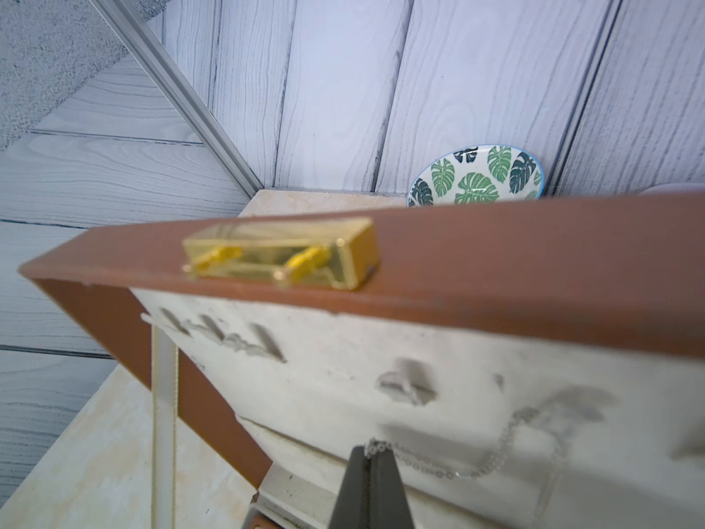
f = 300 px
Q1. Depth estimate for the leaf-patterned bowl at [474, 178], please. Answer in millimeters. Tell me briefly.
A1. Roughly 317 millimetres.

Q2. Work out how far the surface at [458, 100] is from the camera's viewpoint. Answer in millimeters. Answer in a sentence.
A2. I'd estimate 293 millimetres.

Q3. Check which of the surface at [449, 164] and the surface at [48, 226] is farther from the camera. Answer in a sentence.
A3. The surface at [48, 226] is deeper.

